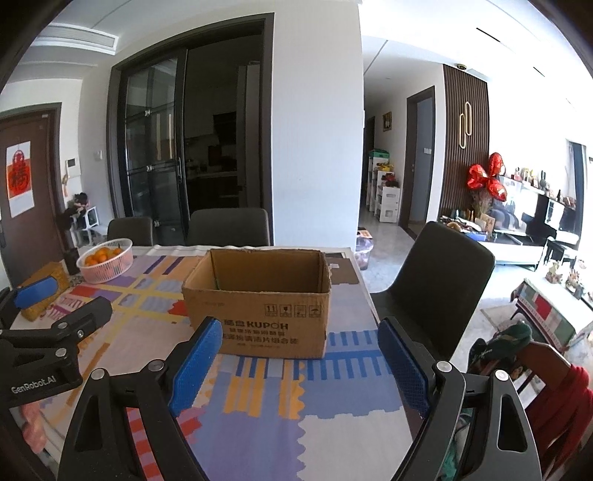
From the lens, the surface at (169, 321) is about 45.5 cm away.
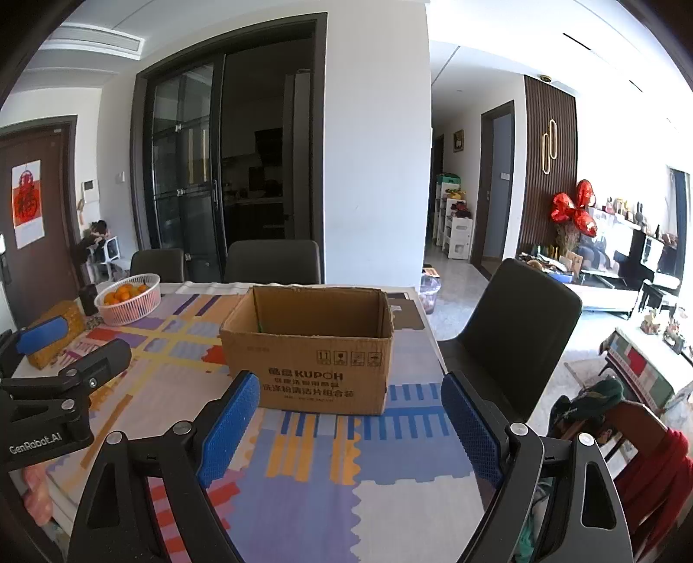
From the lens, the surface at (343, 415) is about 39.2 cm away.
